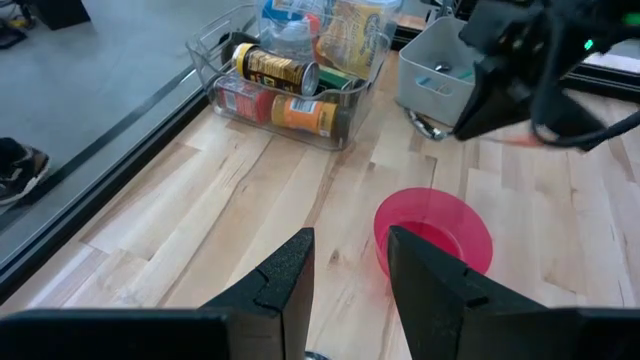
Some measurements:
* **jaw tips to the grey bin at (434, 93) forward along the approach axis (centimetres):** 39.2
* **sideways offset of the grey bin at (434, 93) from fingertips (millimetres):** 151 right
